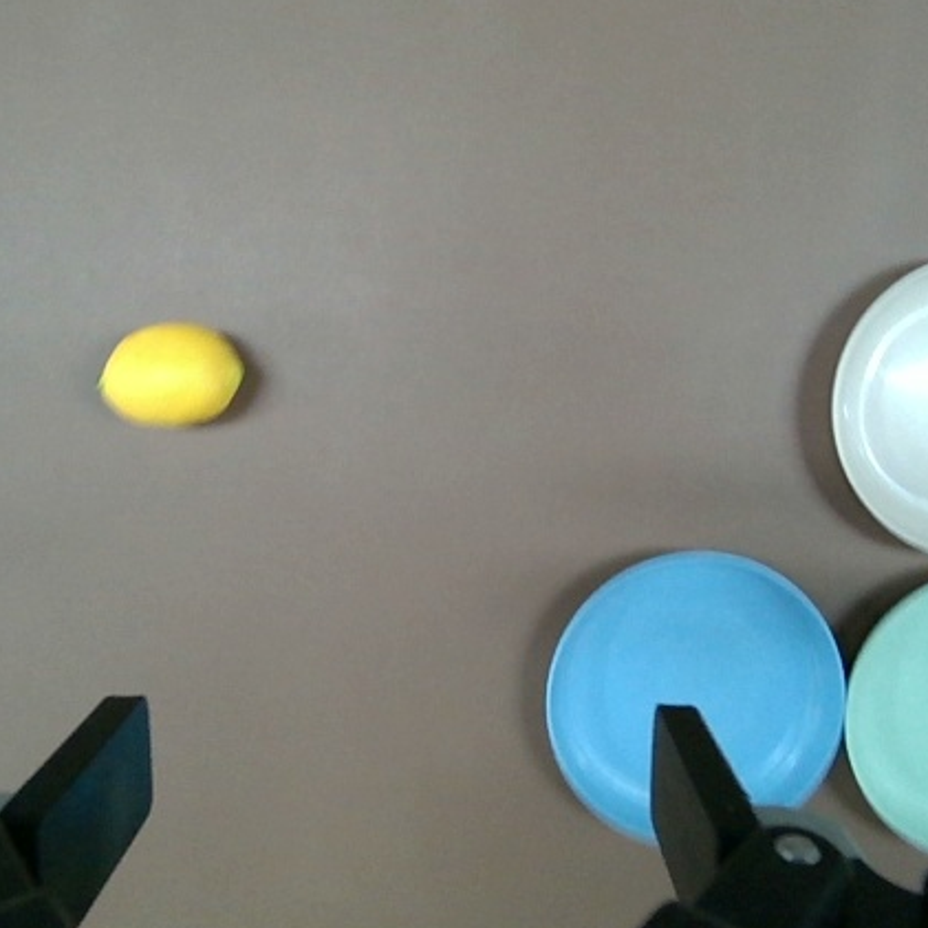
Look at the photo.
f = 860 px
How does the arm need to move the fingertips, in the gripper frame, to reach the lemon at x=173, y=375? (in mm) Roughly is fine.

Along the gripper's own axes, the lemon at x=173, y=375 is offset from the fingertips by 165 mm left, 60 mm up and 369 mm forward.

